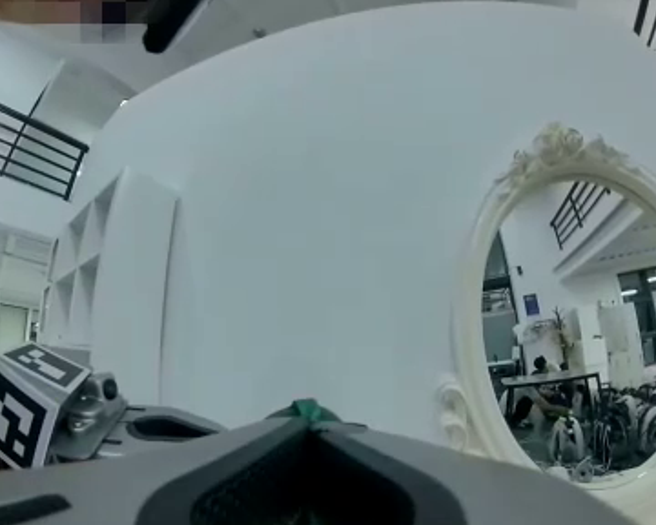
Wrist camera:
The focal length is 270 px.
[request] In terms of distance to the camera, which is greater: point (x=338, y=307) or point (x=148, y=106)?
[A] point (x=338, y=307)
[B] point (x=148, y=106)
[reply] [B]
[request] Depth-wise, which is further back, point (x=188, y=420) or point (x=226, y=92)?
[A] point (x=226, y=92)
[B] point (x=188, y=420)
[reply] [A]
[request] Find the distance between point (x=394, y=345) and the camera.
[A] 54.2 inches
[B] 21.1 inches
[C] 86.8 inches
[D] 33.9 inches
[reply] [B]
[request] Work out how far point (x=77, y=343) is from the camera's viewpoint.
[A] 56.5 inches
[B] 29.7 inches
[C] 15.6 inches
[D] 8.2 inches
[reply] [B]
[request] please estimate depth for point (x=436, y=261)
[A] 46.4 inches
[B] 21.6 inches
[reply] [B]
